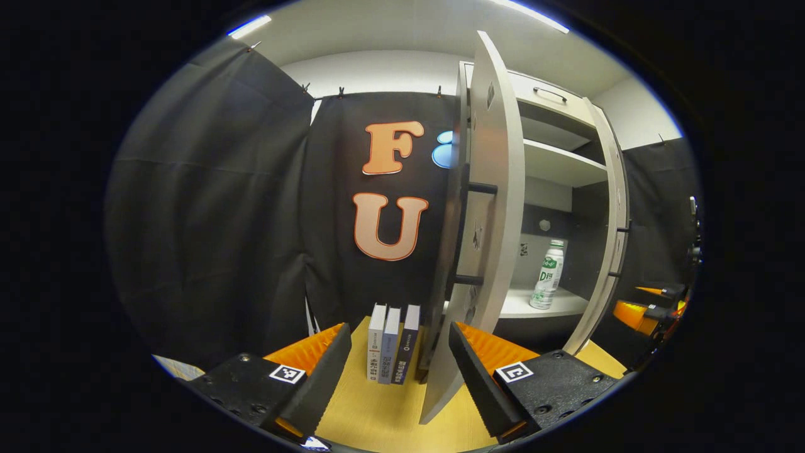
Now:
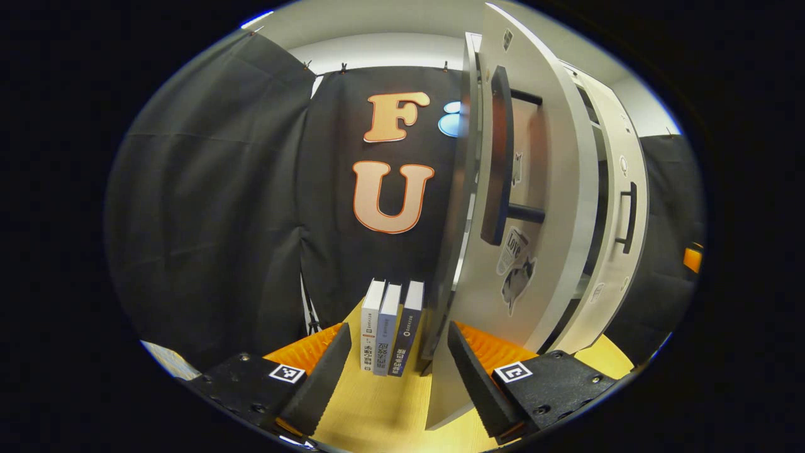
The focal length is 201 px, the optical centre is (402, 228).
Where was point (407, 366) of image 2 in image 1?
[408, 375]
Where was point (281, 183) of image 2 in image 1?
[285, 212]
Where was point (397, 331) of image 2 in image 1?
[398, 346]
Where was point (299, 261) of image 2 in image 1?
[304, 285]
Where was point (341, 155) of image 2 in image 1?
[341, 185]
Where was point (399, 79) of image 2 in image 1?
[395, 107]
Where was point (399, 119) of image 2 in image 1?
[395, 151]
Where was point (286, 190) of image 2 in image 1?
[290, 219]
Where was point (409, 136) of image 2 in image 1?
[405, 169]
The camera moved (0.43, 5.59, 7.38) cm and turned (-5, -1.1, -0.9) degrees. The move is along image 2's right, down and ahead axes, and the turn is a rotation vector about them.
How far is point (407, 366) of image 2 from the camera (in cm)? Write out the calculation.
Same point in image 1: (408, 375)
Lens distortion: too large to triangulate
Depth by eye: about 43.9 cm
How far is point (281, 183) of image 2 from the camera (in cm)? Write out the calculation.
Same point in image 1: (285, 212)
Lens distortion: too large to triangulate
Depth by eye: about 71.9 cm
